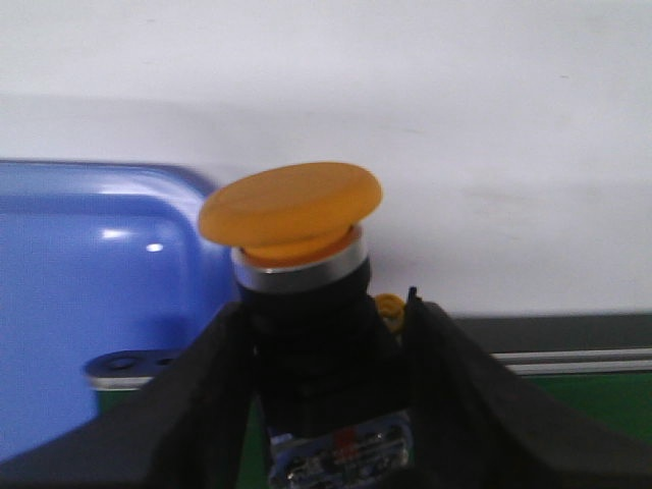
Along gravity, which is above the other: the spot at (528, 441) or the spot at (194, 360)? the spot at (528, 441)
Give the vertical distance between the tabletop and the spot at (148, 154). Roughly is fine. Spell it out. zero centimetres
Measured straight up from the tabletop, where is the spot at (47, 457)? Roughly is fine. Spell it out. nineteen centimetres
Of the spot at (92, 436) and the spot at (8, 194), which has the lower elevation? the spot at (8, 194)
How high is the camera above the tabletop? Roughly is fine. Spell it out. twenty-five centimetres
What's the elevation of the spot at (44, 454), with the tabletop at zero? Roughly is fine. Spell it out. nineteen centimetres
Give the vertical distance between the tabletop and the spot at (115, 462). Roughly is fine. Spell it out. nineteen centimetres
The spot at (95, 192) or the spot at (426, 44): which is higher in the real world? the spot at (95, 192)
